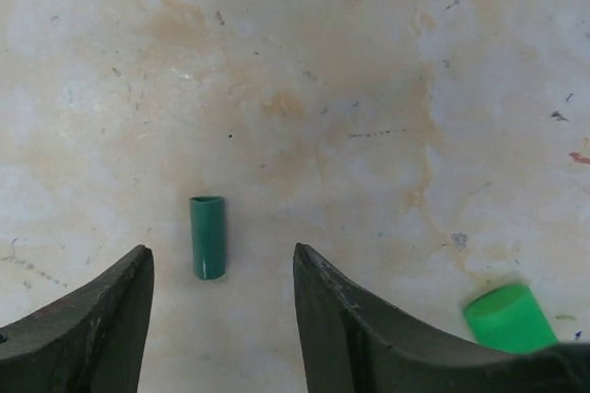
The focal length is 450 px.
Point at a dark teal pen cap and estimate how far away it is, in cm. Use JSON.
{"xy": [206, 205], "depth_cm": 16.4}
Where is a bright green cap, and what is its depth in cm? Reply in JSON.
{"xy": [506, 321], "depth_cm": 16.4}
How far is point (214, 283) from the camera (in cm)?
17.7
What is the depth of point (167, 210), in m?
0.17
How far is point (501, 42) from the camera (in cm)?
16.0
